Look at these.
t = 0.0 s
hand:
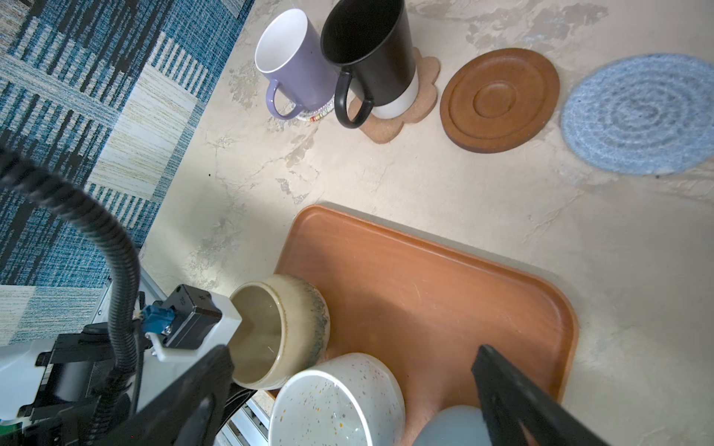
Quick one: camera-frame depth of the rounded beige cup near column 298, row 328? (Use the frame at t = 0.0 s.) approx. 22.4 centimeters
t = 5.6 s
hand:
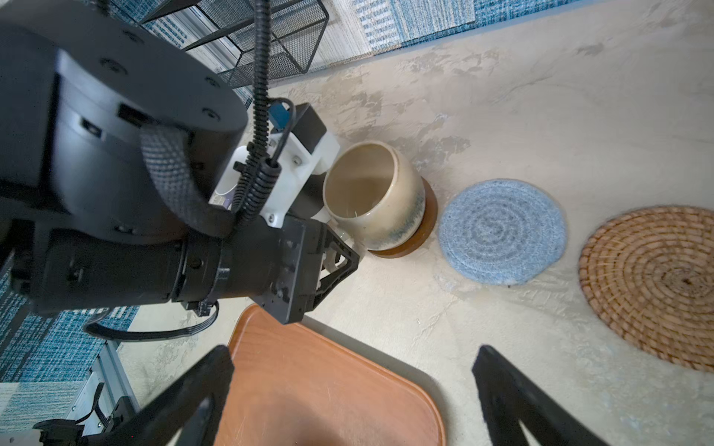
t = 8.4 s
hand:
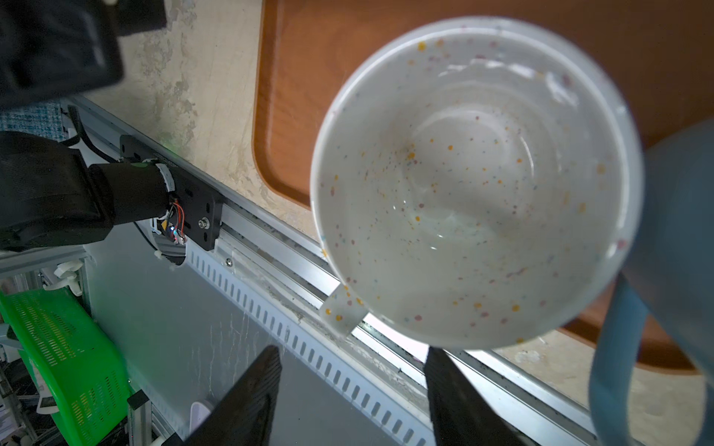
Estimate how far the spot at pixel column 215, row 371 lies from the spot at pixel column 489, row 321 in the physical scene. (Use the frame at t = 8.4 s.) approx. 40.6 centimeters
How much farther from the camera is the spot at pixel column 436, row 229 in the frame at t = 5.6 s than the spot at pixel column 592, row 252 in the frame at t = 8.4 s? 22.5 centimeters
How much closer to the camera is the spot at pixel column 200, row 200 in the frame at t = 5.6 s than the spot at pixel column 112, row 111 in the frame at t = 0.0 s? 39.7 centimeters
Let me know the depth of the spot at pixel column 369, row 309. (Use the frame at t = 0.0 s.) approx. 27.8 centimeters
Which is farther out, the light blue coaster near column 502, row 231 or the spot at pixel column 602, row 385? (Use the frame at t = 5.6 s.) the light blue coaster near column 502, row 231
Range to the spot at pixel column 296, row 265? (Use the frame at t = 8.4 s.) approx. 24.5 centimeters
